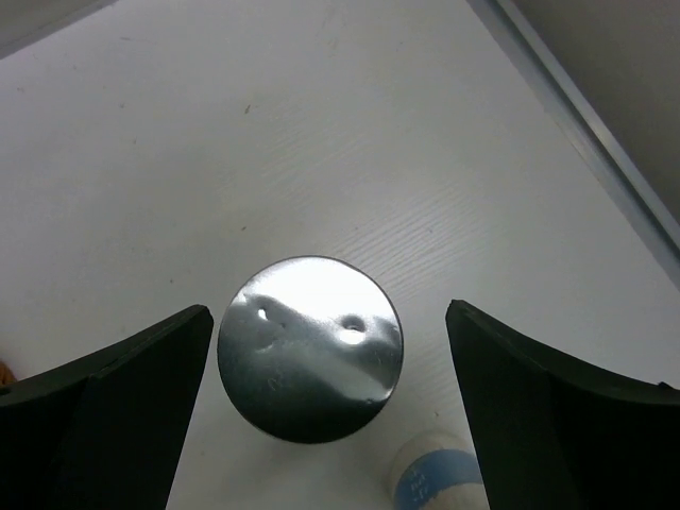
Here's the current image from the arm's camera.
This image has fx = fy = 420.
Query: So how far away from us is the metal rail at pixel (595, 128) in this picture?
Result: roughly 29.8 cm
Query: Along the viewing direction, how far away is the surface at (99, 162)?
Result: roughly 30.4 cm
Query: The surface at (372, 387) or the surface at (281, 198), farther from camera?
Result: the surface at (281, 198)
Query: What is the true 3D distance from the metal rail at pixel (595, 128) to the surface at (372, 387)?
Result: roughly 28.1 cm
